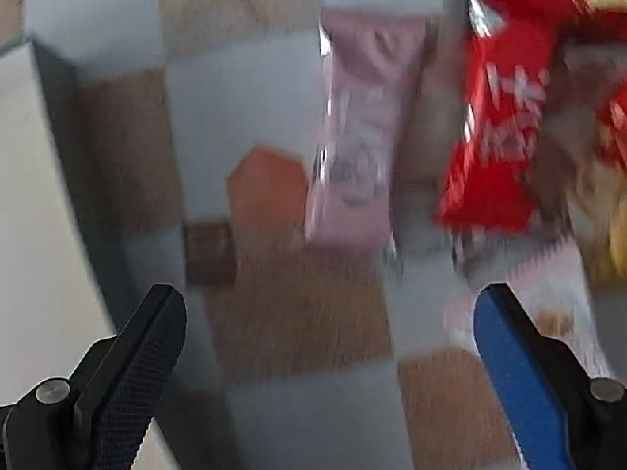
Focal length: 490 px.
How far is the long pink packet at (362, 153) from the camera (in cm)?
18.4
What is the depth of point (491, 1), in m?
0.150
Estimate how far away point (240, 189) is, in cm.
17.4
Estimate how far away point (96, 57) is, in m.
0.178
